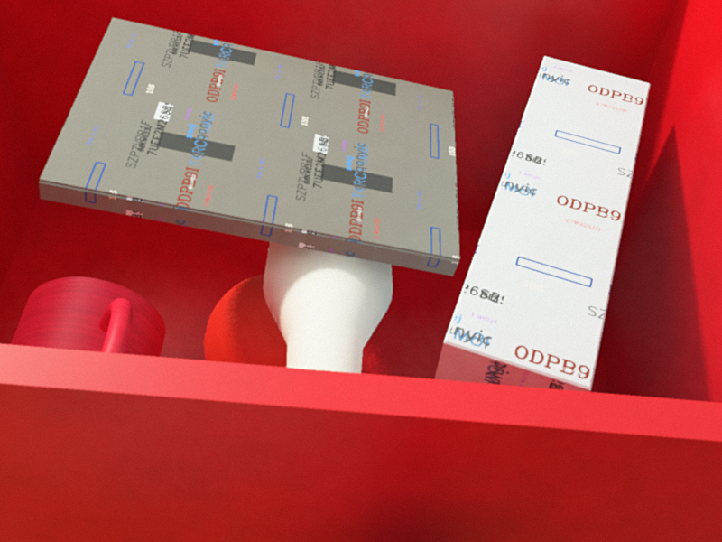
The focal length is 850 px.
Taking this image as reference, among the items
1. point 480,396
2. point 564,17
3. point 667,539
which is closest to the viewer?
point 480,396

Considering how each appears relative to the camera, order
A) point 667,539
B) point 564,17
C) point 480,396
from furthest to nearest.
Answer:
point 564,17, point 667,539, point 480,396

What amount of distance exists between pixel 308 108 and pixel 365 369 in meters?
0.168

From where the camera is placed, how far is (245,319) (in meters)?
0.427

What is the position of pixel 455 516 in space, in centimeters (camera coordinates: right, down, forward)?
(3.1, 8.0, 27.7)

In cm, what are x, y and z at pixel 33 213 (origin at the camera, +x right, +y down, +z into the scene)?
(-21.9, -3.8, 56.6)

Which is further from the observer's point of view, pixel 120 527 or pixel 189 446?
pixel 120 527

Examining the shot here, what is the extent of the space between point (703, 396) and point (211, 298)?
29.2cm

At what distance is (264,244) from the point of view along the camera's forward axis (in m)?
0.563

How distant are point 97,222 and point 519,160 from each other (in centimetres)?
30.7

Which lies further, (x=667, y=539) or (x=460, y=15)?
(x=460, y=15)

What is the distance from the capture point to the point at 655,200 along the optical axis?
0.457 meters

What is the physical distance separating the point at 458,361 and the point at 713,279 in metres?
0.138

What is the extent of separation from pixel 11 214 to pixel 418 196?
28.3 centimetres

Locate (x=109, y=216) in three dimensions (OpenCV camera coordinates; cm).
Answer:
(-16.9, -3.7, 56.9)

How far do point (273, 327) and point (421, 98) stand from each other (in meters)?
0.140

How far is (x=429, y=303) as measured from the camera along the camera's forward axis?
54.1 centimetres

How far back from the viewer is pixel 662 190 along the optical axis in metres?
0.448

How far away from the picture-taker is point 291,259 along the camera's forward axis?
37.2 centimetres

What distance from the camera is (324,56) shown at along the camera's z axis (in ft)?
1.591

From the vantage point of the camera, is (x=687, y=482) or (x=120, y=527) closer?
(x=687, y=482)

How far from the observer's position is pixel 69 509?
28.6cm

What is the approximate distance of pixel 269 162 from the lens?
381 millimetres
